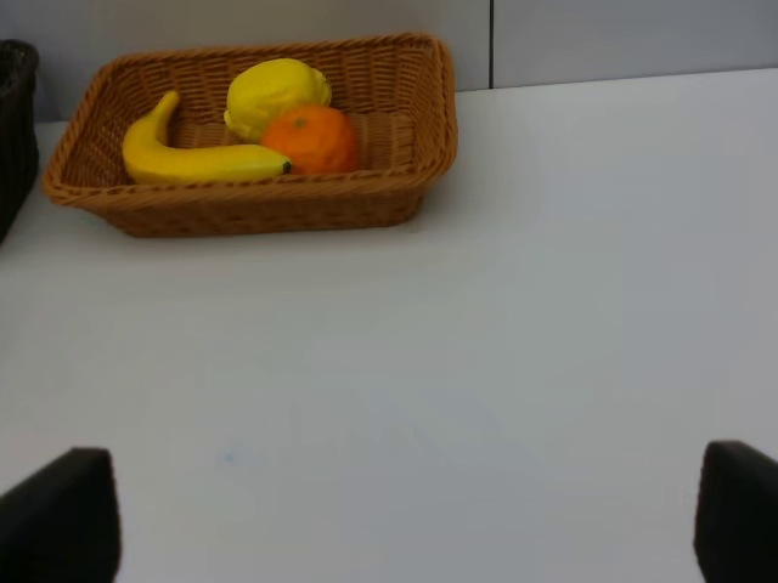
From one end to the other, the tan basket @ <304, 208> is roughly 30cm.
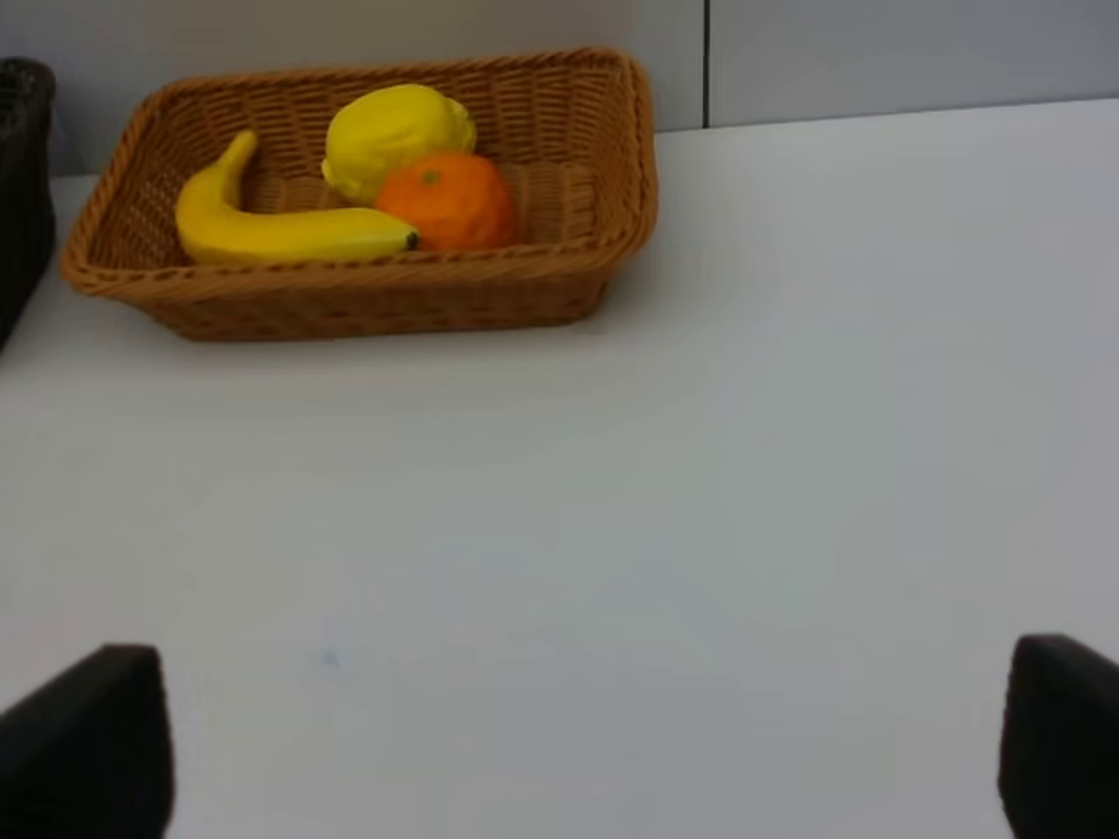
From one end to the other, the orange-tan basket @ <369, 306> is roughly 30cm.
